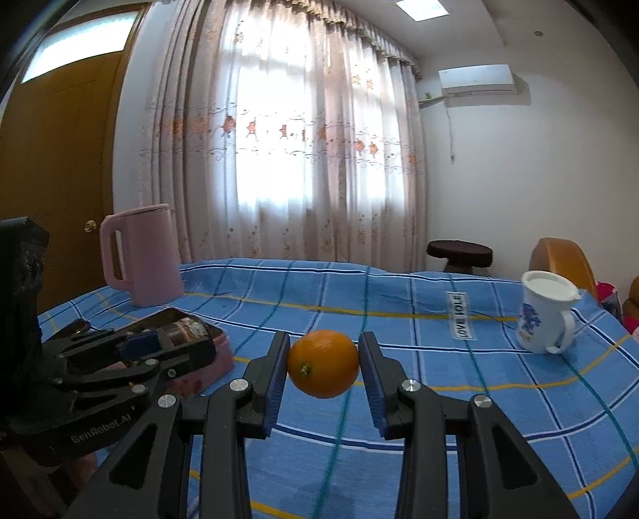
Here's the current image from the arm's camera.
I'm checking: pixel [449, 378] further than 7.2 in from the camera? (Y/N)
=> Y
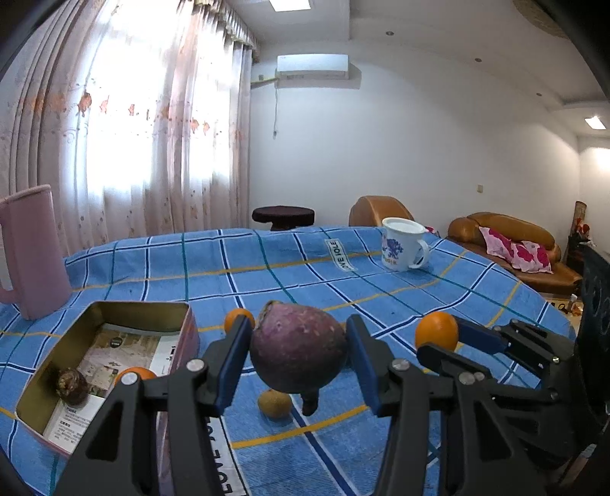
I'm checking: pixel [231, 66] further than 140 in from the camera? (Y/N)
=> N
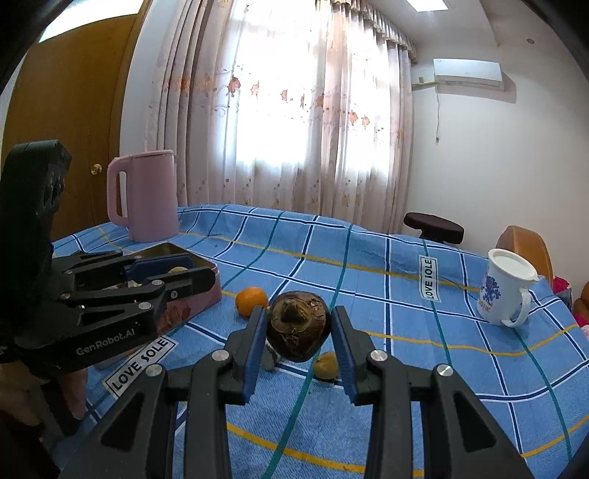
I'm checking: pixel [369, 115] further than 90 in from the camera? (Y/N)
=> N
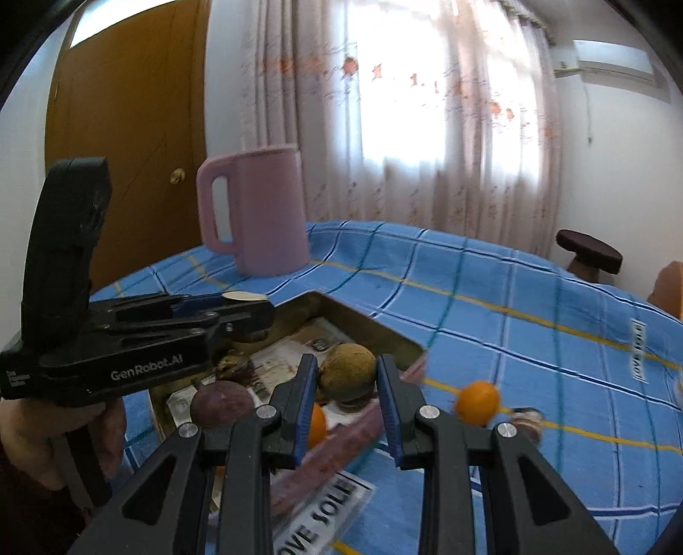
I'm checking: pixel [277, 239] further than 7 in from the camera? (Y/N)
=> Y
